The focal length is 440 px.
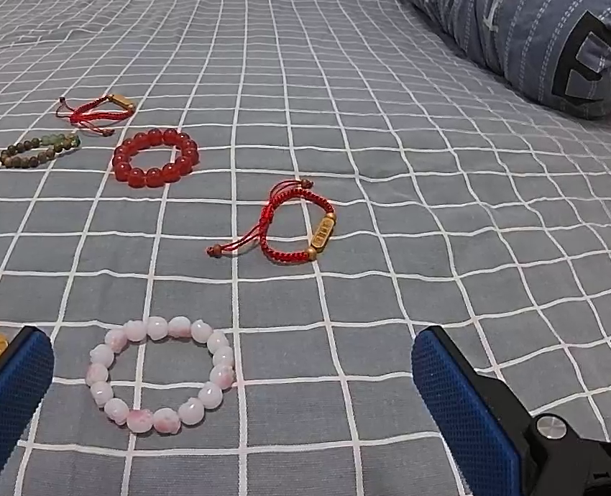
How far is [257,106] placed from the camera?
0.430 metres

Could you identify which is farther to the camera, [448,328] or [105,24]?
[105,24]

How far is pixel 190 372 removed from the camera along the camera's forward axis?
20.7cm

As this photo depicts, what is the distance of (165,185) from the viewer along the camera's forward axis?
314mm

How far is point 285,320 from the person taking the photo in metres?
0.241

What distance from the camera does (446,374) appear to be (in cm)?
9.8

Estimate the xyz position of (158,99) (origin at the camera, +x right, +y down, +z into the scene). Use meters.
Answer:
(-0.150, -0.154, 0.422)

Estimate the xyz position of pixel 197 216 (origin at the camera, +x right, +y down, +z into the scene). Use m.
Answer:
(-0.073, -0.021, 0.293)

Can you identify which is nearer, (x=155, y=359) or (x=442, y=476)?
(x=442, y=476)

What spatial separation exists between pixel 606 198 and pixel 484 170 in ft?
0.463

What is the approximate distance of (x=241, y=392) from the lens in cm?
20.0

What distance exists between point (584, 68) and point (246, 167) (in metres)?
0.461

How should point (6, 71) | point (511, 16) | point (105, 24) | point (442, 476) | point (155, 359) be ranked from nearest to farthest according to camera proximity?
point (442, 476) < point (155, 359) < point (6, 71) < point (511, 16) < point (105, 24)

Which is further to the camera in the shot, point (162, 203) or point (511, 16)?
point (511, 16)

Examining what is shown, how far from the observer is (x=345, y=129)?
40.8cm

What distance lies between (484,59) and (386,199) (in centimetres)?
50.1

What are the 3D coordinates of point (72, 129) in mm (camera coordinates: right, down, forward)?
(-215, -110, 360)

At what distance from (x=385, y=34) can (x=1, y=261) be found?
0.725 metres

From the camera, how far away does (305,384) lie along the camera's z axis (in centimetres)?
20.9

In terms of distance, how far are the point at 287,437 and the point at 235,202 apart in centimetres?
17.5

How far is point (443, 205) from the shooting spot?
1.105ft

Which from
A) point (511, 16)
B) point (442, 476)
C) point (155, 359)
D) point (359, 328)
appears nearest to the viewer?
point (442, 476)

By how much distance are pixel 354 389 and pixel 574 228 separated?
251mm
